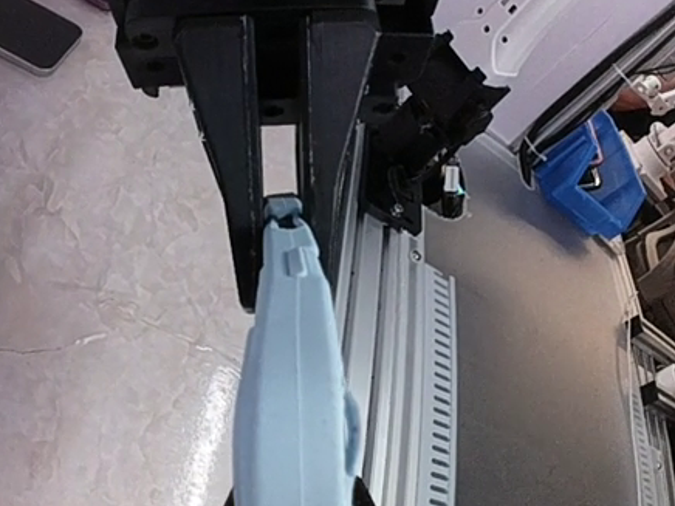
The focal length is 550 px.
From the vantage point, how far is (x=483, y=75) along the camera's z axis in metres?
0.458

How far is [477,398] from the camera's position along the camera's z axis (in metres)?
0.458

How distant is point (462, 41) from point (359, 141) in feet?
0.497

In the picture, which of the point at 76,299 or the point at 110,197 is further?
the point at 110,197

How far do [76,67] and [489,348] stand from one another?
44.3cm

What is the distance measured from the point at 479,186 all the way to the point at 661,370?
1.431ft

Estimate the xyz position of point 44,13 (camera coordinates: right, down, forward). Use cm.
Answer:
(-24.0, -19.8, 37.6)

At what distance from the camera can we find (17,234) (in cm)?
28.9

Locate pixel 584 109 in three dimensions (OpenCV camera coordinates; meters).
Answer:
(0.358, -0.201, 0.715)

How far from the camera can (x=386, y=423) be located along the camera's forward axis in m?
0.386

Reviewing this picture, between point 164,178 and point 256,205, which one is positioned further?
point 164,178

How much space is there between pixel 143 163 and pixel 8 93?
0.115m

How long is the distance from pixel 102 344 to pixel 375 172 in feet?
1.046

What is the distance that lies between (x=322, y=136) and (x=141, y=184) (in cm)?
26.6

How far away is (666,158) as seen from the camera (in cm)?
119.0

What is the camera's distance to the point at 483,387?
47.1 cm

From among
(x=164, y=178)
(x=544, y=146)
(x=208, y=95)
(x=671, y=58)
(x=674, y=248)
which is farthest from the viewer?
(x=674, y=248)

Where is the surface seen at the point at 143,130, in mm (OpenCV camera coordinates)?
(-147, -93, 391)

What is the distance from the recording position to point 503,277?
59.0 cm

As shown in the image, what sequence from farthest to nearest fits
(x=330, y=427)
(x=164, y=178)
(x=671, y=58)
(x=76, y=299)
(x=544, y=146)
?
(x=544, y=146), (x=671, y=58), (x=164, y=178), (x=76, y=299), (x=330, y=427)

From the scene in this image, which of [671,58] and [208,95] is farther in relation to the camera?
[671,58]

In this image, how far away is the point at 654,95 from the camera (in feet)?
3.569

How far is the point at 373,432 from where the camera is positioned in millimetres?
375
